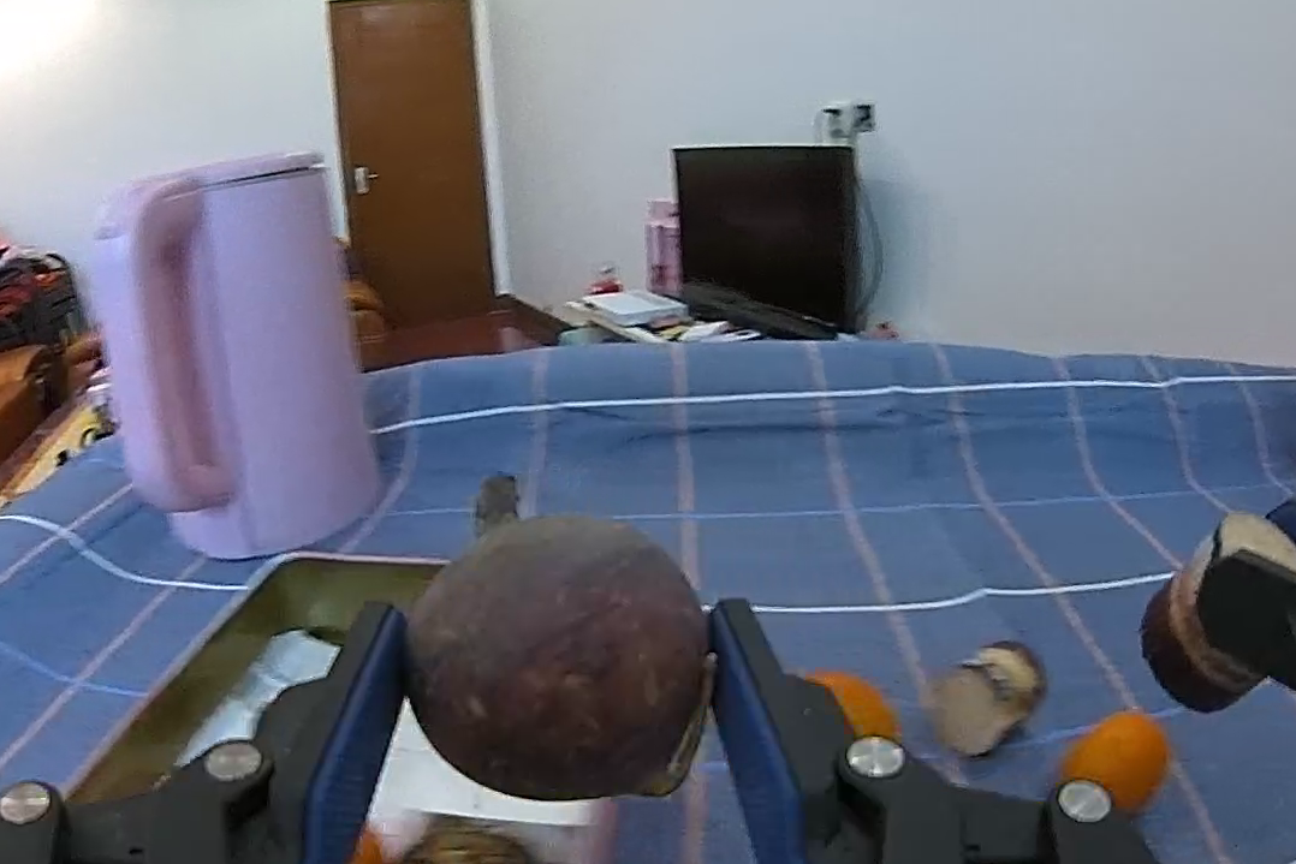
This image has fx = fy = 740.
When painting this scene from back to front, would the round dark purple fruit at column 558, row 653 be painted after the lilac kettle?
Yes
A tight bounding box around the round dark purple fruit at column 558, row 653 must grow to also include the lilac kettle. Which side edge has to be pushed outward, the right or left one?
Left
If the lilac kettle is dragged toward the round dark purple fruit at column 558, row 653, which side of the lilac kettle leads, right or left?
Right
Treating the picture as a map oriented with north at the top, which is further south: the round dark purple fruit at column 558, row 653 or the lilac kettle?
The round dark purple fruit
Measuring in pixels up from the bottom edge of the photo, is the lilac kettle at a greater height than the round dark purple fruit at column 558, row 653?
Yes
